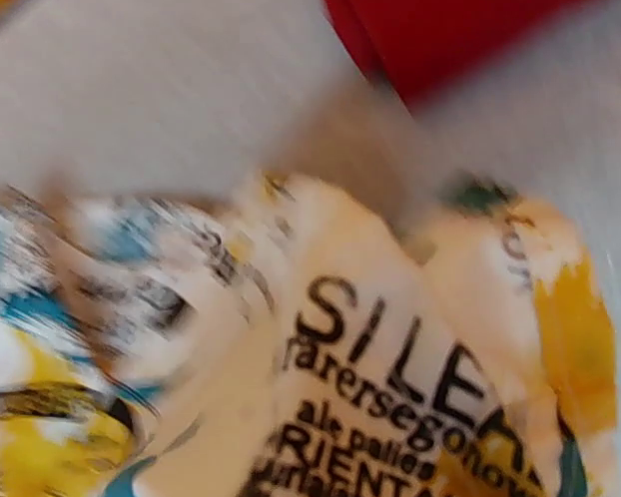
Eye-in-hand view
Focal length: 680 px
What is the distance between pixel x=71, y=228 and pixel x=406, y=348, measured point to point?
[A] 34.0 cm [B] 63.7 cm
[A] 34.0 cm
how far away is pixel x=404, y=113 from the camera in this shot
[A] 46.7 cm [B] 32.9 cm
[B] 32.9 cm
Is pixel x=383, y=83 more distant from the camera than 20 cm?
[A] No [B] Yes
[B] Yes
the depth at pixel x=265, y=429?
[A] 8.2 cm [B] 3.6 cm [C] 2.4 cm [D] 5.4 cm
[A] 8.2 cm
What's the depth of pixel x=71, y=228 in this frame?
[A] 23.3 cm [B] 65.4 cm [C] 39.0 cm
[C] 39.0 cm
Estimate the camera's range to pixel x=406, y=348.
[A] 4.2 cm [B] 9.1 cm
[B] 9.1 cm
What's the camera's distance to pixel x=133, y=136?
[A] 39.0 cm [B] 56.2 cm
[A] 39.0 cm
